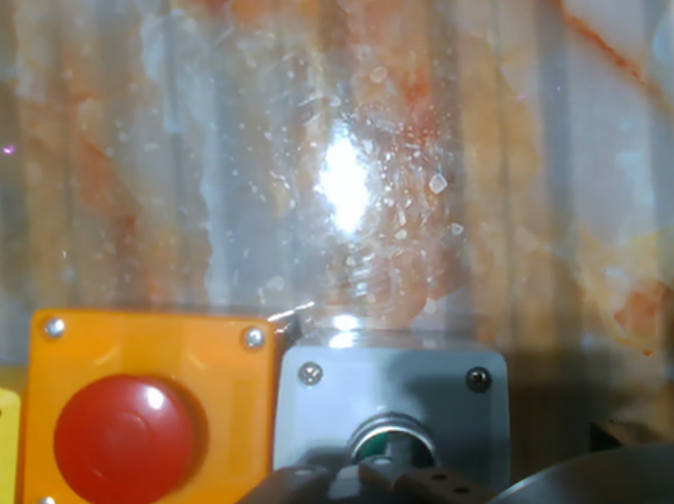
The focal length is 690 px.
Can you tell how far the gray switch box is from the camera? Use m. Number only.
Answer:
0.215
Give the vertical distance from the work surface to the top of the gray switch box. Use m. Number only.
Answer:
0.079
